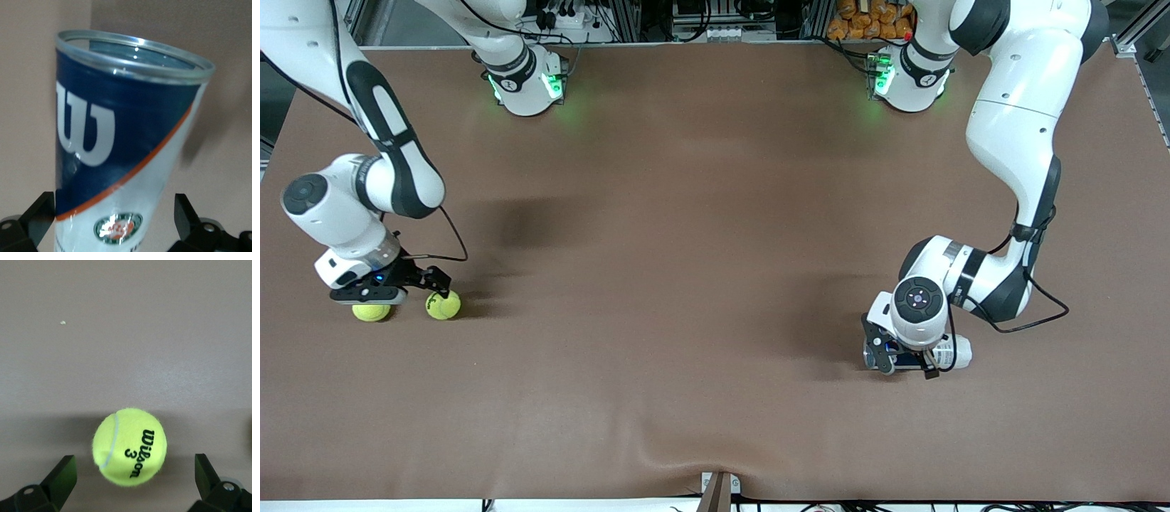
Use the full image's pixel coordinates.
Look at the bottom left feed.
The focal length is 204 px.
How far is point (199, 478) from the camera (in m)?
0.136
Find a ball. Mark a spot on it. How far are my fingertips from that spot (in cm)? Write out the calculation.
Where the fingertips would meet: pixel (135, 460), depth ≈ 16.4 cm
Ball: pixel (129, 446), depth ≈ 16.3 cm
Forward = object depth - fingertip depth = 16.3 - 16.4 = -0.1 cm
Right of the fingertips ≈ -0.5 cm
Down from the fingertips ≈ -1.2 cm
Straight-line distance = √(forward² + right² + down²) = √((-0.1)² + (-0.5)² + (-1.2)²) = 1.3 cm
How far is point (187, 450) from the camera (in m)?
0.219
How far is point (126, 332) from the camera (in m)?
0.229
